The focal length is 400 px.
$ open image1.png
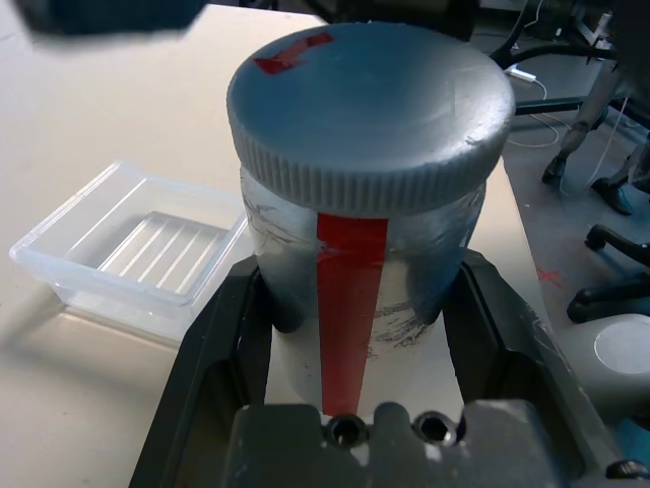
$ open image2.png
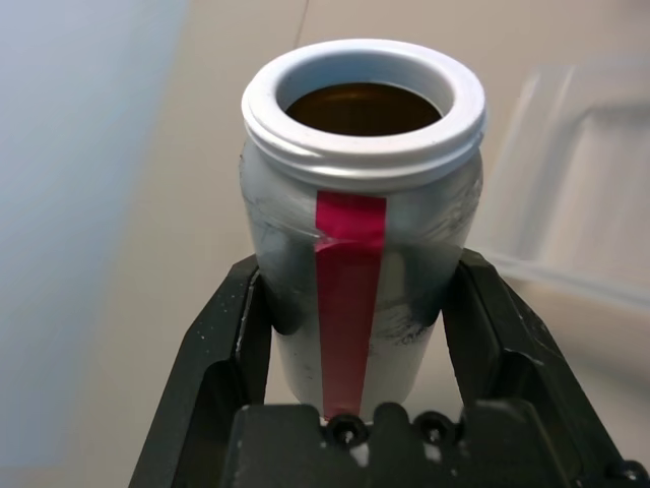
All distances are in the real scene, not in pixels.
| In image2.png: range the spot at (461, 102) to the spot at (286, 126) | 3.3cm. |
